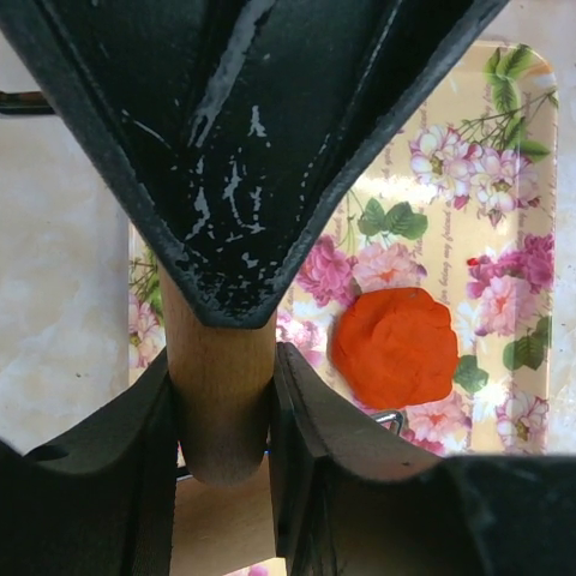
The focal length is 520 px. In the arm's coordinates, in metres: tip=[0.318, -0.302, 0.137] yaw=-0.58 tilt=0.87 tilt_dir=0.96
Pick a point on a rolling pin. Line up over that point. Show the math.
Rolling pin: at (216, 396)
Where the gripper would land: (231, 355)
Error right in the image ≈ -0.005 m
Error up in the image ≈ -0.003 m
Image right, in the arm's axes = (cos(yaw), sin(yaw)) = (cos(-0.58), sin(-0.58)) = (0.836, -0.548)
Image up, in the arm's axes = (-sin(yaw), cos(yaw)) = (0.548, 0.836)
Move = error right × image right + error up × image up = -0.005 × (0.836, -0.548) + (-0.003) × (0.548, 0.836) = (-0.006, 0.000) m
New position = tip + move = (0.318, -0.302) + (-0.006, 0.000) = (0.312, -0.302) m
Distance to move = √((-0.006)² + 0.000²) = 0.006 m
Already lined up (within 0.02 m)? 0.006 < 0.02, so yes
